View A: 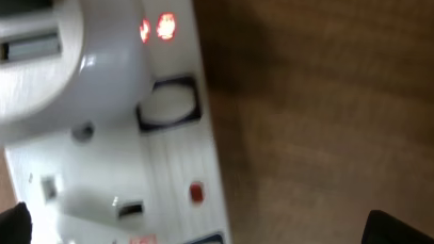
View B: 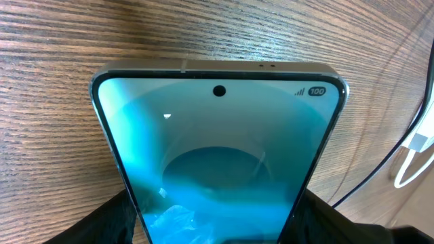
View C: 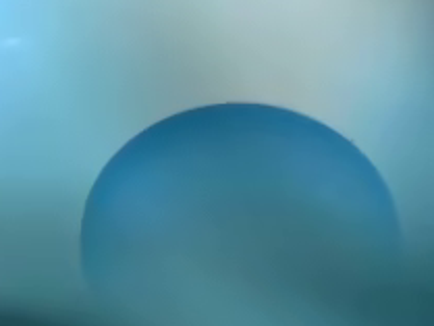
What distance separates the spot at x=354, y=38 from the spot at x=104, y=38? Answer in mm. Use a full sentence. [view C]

The actual distance between the spot at x=354, y=38 and the spot at x=104, y=38 is close to 28 mm.

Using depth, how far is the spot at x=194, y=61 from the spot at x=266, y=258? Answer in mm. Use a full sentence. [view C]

From the spot at x=194, y=61 to the spot at x=266, y=258 it is 26 mm.

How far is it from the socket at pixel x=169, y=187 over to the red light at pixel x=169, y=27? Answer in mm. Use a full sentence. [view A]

The red light at pixel x=169, y=27 lies at a distance from the socket at pixel x=169, y=187 of about 49 mm.

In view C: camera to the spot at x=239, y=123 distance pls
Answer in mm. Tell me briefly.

The depth of the spot at x=239, y=123 is 78 mm.

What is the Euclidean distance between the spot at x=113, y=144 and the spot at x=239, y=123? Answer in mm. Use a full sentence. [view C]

A straight line from the spot at x=113, y=144 to the spot at x=239, y=123 would be 15 mm long.

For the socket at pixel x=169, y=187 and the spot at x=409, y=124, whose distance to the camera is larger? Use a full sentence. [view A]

Seen from the camera, of the socket at pixel x=169, y=187 and the spot at x=409, y=124 the further one is the spot at x=409, y=124.

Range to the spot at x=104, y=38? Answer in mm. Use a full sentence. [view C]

The distance between the lens and the spot at x=104, y=38 is 75 mm.

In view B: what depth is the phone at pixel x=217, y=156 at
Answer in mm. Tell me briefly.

The phone at pixel x=217, y=156 sits 69 mm from the camera.

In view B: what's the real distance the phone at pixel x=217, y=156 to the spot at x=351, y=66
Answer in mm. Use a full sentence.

The spot at x=351, y=66 lies at a distance from the phone at pixel x=217, y=156 of about 138 mm.

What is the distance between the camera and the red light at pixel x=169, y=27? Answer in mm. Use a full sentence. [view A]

The range from the camera to the red light at pixel x=169, y=27 is 101 mm.

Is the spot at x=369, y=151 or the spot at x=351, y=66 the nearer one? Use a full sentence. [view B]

Looking at the spot at x=369, y=151 and the spot at x=351, y=66, the camera sits closer to the spot at x=351, y=66.

